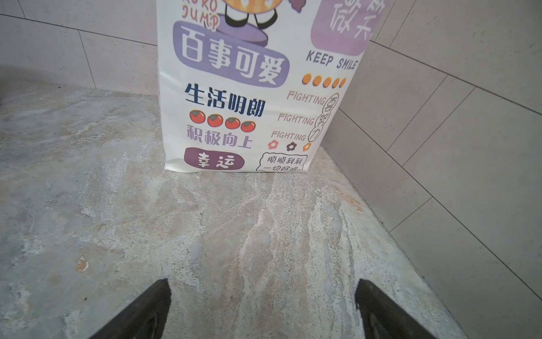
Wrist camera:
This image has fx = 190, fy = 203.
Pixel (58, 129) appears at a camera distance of 24.9 cm.
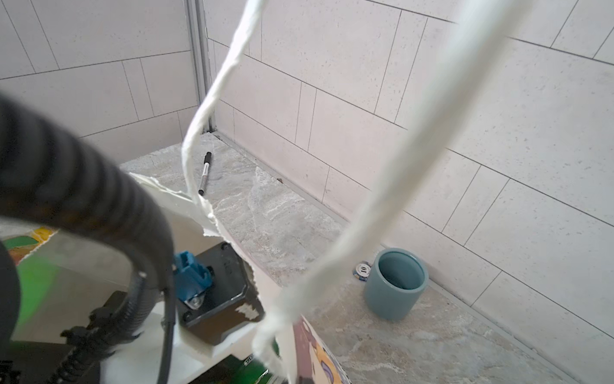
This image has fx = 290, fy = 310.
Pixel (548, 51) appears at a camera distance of 33.7 cm.
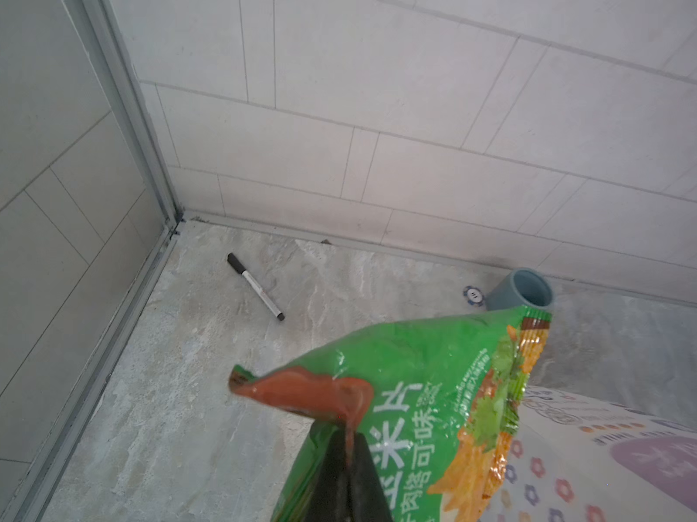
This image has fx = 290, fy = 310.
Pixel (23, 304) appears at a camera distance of 30.3 cm.
